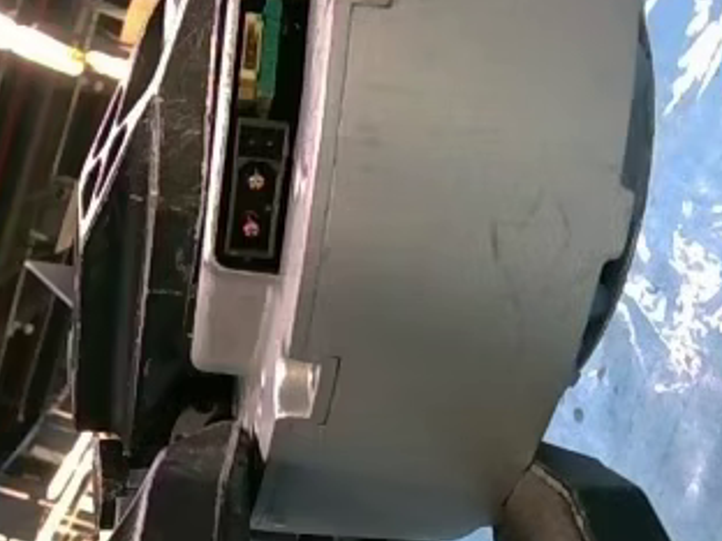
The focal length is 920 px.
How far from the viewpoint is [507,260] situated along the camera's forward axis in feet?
0.267

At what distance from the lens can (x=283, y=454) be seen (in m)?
0.087

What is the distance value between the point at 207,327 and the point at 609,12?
0.048 meters

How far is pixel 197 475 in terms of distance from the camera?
7.7 centimetres

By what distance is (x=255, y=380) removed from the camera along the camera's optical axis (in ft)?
0.314

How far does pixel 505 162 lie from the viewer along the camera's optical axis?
0.263 feet

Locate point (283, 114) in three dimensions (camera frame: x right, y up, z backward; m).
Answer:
(-0.008, 0.015, -0.092)

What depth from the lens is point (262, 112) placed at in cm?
9.2

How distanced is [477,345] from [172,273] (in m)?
0.038

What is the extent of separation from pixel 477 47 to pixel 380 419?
3.4 cm

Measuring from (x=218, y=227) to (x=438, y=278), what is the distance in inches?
1.00

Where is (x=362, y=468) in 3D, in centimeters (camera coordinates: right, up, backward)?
(0.0, -2.0, -8.9)

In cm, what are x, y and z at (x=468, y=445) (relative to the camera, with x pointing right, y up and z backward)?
(1.0, -1.7, -8.8)

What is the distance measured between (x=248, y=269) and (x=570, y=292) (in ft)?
0.103

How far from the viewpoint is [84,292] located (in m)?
0.111

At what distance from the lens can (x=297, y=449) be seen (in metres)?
0.087

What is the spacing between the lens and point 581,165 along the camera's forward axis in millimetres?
80

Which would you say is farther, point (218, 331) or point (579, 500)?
point (218, 331)
